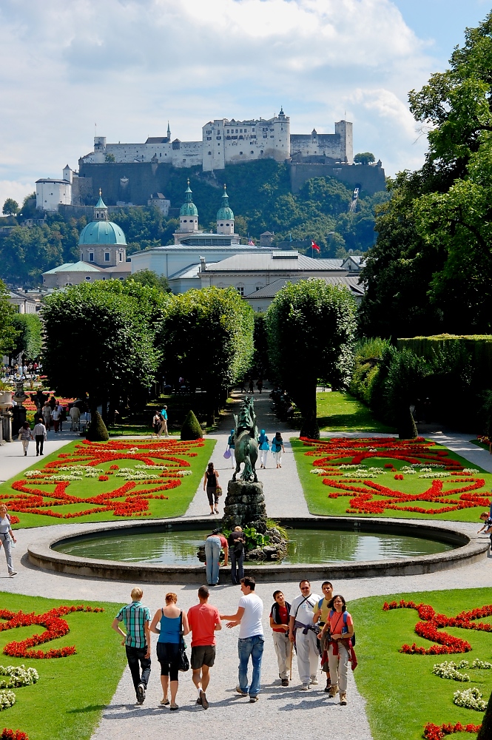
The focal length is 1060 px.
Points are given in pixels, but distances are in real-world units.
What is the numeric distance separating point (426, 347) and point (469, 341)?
2.30 m

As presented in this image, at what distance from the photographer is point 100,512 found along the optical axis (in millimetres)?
25672

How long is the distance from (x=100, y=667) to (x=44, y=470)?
20209mm

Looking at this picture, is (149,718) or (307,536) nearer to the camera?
(149,718)

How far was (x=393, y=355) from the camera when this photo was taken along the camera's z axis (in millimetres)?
47625

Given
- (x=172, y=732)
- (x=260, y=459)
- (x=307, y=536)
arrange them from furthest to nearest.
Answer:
(x=260, y=459) → (x=307, y=536) → (x=172, y=732)

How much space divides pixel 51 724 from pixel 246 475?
9.88 m

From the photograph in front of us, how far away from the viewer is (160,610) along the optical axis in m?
11.8

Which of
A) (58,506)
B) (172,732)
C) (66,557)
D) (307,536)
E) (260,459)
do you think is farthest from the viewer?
(260,459)

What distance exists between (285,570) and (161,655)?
6347 mm

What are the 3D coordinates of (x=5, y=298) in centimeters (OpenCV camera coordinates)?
(-1437, -427, 6306)

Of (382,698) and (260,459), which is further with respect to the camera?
(260,459)

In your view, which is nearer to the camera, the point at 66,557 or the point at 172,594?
the point at 172,594

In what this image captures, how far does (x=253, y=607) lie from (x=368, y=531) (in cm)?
1161

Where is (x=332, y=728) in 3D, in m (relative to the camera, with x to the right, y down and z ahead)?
(0.90, 3.72, 10.94)

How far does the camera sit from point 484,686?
12.1m

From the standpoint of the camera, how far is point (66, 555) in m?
19.4

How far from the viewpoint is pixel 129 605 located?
38.8ft

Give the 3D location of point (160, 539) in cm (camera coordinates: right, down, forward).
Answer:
(-184, 366, 2277)

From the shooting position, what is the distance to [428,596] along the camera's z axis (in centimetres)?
1644

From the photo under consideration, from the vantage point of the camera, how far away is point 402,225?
66.5 m

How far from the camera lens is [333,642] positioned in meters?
11.7

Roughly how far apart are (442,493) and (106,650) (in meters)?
15.1
